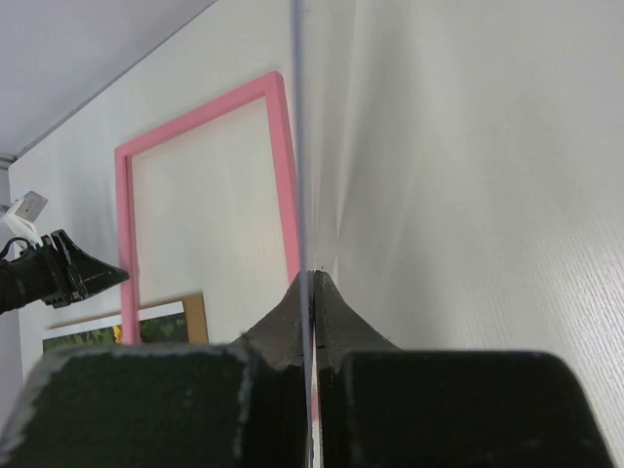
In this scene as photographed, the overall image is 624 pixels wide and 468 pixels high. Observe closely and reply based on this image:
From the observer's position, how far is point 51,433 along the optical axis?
0.03 m

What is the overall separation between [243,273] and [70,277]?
229 mm

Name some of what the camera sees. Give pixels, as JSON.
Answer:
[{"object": "thin clear sheet", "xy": [297, 146]}]

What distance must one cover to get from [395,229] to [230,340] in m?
0.28

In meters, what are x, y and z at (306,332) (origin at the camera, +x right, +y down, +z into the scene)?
(-0.002, 0.022, 0.087)

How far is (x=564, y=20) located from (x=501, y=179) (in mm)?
161

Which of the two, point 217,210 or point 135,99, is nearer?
point 217,210

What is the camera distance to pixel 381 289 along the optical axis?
1.415ft

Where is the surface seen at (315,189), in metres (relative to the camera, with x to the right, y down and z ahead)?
(-0.001, -0.058, 0.481)

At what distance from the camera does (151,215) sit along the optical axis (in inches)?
24.48

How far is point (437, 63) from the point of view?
1.375 ft

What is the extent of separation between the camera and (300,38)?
1.677ft

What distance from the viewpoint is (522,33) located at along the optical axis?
0.38 m

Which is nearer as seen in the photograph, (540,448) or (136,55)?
(540,448)

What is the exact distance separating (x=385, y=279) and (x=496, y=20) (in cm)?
29.7

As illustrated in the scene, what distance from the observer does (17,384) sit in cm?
78.2

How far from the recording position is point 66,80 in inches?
27.23

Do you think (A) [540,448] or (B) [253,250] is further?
(B) [253,250]
